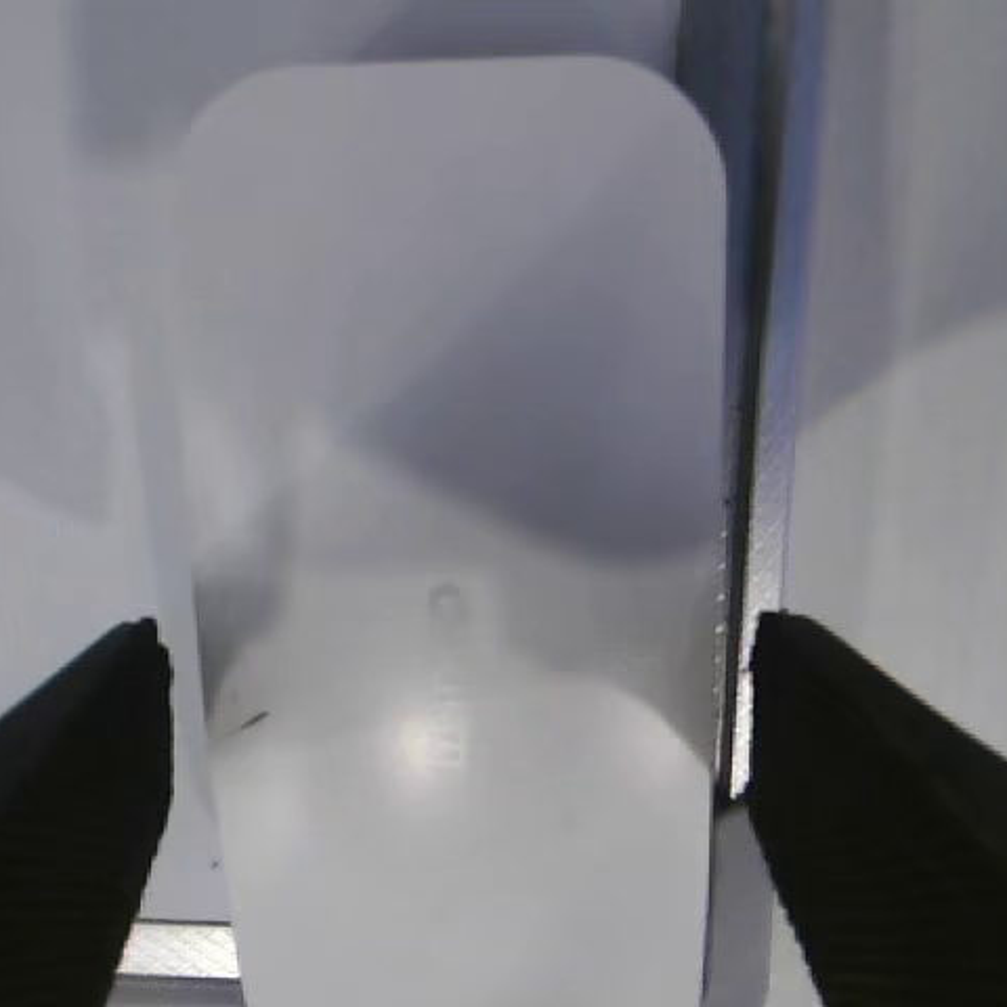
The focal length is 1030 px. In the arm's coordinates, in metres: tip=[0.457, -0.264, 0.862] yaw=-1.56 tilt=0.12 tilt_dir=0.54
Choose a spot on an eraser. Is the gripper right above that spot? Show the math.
Eraser: at (456, 527)
Spot straight below the gripper: (455, 667)
Offset right in the picture: about 0.000 m
Offset up in the picture: about 0.017 m
Picture right, in the arm's axes = (cos(yaw), sin(yaw)) = (cos(-1.56), sin(-1.56)) = (0.011, -1.000)
Picture up, in the arm's axes = (-sin(yaw), cos(yaw)) = (1.000, 0.011)
Move = offset right * picture right + offset up * picture up = 0.000 * (0.011, -1.000) + 0.017 * (1.000, 0.011) = (0.017, 0.000) m
New position = tip + move = (0.457, -0.264) + (0.017, 0.000) = (0.474, -0.264) m
Distance to move = sqrt(0.017^2 + 0.000^2) = 0.017 m
Lined up (within 0.02 m)? 0.017 < 0.02, so yes
